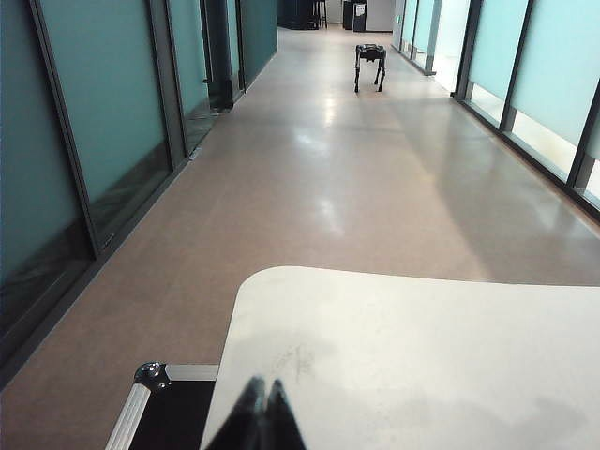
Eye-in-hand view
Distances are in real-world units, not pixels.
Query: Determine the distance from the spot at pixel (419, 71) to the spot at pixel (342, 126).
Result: 3.15 meters
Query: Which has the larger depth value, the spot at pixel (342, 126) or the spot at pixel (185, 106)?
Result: The spot at pixel (342, 126)
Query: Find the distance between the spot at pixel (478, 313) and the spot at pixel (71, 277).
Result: 1.64 meters
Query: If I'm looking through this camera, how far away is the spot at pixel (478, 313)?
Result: 0.37 meters
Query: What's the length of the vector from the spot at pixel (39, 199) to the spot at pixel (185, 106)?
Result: 1.81 meters
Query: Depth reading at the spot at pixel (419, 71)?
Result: 6.28 meters
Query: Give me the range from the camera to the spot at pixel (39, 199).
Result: 1.44 meters
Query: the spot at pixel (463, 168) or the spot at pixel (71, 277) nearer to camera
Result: The spot at pixel (71, 277)
